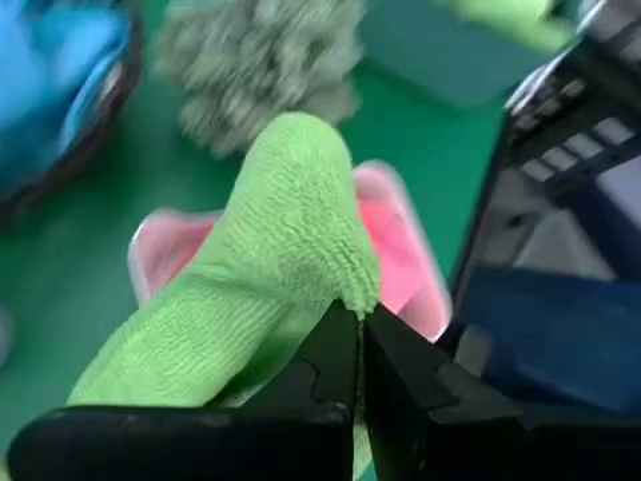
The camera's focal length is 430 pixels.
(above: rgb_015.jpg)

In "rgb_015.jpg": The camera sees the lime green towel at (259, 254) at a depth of 11.5 cm.
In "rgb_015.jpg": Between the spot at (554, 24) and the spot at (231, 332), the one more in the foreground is the spot at (231, 332).
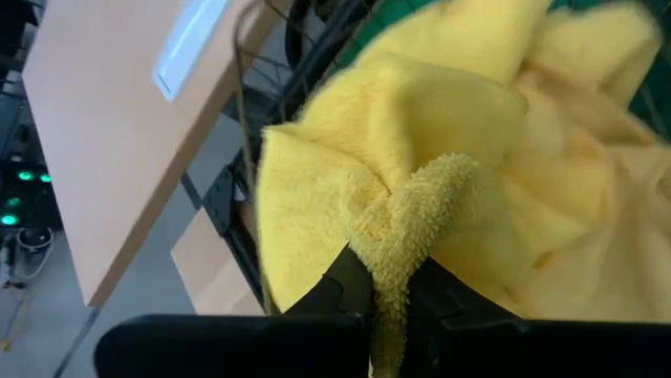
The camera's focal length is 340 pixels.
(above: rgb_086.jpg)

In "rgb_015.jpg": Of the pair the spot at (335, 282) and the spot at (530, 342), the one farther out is the spot at (530, 342).
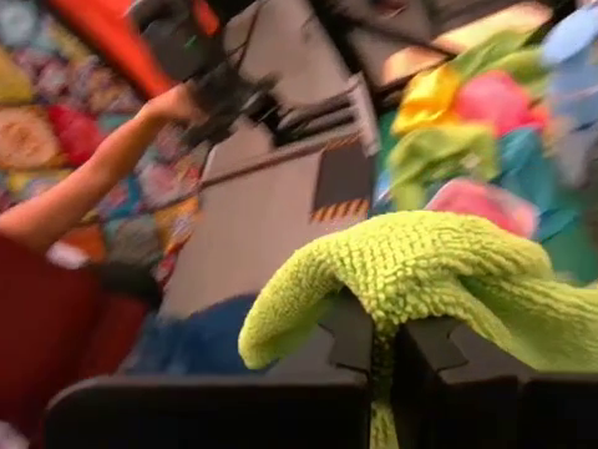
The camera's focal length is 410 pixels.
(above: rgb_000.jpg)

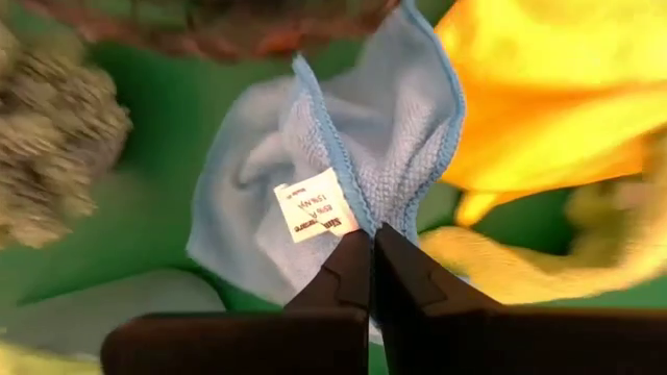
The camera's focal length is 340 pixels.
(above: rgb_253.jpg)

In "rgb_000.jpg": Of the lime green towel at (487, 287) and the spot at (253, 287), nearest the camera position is the lime green towel at (487, 287).
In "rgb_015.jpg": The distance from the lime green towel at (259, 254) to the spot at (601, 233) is 106.3 cm.
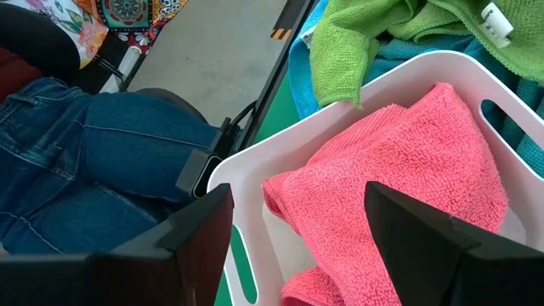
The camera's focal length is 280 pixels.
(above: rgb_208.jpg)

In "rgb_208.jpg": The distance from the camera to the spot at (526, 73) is 14.7 cm.
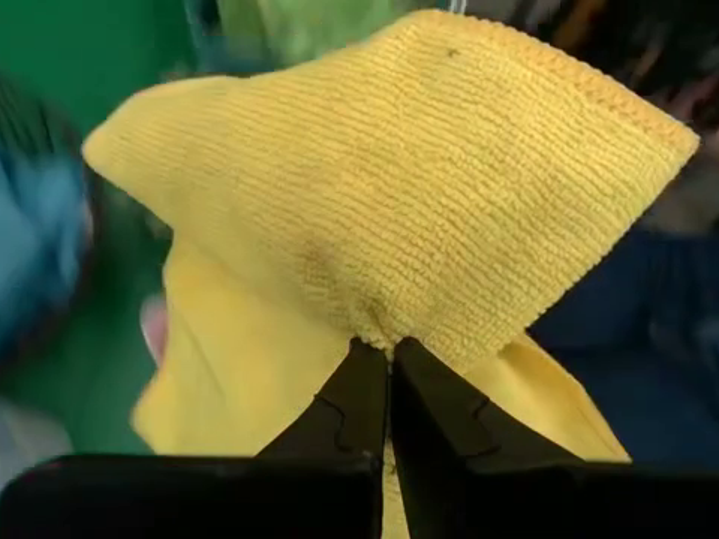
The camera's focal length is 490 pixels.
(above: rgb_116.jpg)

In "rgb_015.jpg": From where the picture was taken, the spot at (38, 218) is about 31.6 cm away.
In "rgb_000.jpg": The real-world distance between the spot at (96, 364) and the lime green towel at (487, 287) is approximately 81.6 cm.
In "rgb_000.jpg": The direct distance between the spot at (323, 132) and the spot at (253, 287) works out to 124.9 cm.
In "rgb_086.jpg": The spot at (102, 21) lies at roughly 67.7 cm from the camera.
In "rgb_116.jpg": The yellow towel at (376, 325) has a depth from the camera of 11.7 cm.
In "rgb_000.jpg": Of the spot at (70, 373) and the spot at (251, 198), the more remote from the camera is the spot at (251, 198).
